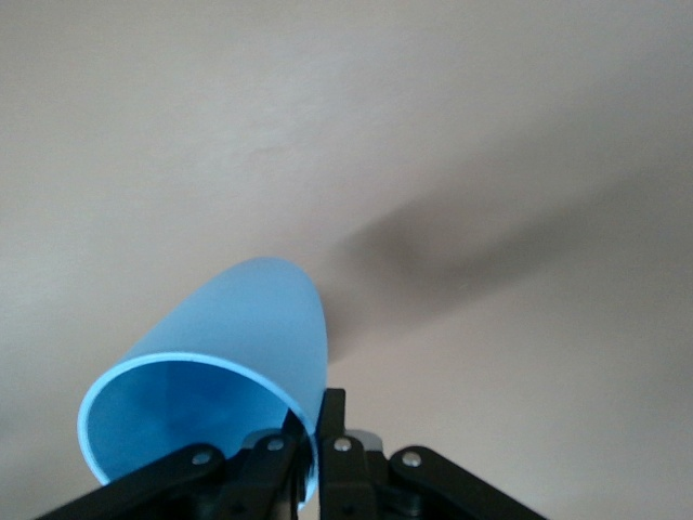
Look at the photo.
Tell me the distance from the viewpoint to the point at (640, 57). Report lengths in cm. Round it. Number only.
30
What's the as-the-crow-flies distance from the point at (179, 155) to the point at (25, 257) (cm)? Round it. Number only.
20
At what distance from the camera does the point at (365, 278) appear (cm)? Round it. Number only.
38
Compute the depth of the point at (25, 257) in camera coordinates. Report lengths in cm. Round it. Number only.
42
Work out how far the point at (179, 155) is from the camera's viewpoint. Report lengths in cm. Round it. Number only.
37
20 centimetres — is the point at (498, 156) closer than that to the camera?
No
